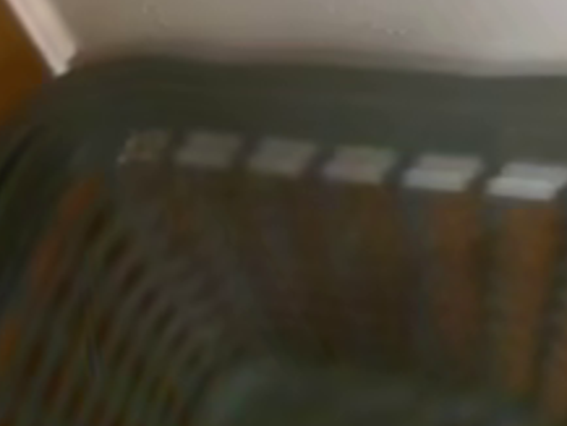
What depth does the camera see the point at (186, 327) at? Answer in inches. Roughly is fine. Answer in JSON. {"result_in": 20}
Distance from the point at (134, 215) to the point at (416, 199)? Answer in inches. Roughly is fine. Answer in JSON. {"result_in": 5}
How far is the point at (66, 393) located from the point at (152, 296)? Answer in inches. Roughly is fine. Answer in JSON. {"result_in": 3}
